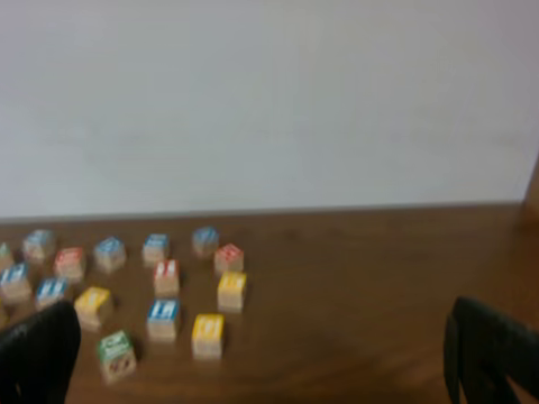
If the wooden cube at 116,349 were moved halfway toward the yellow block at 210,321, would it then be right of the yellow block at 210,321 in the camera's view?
No.
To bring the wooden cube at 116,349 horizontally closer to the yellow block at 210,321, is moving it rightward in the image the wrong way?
No.
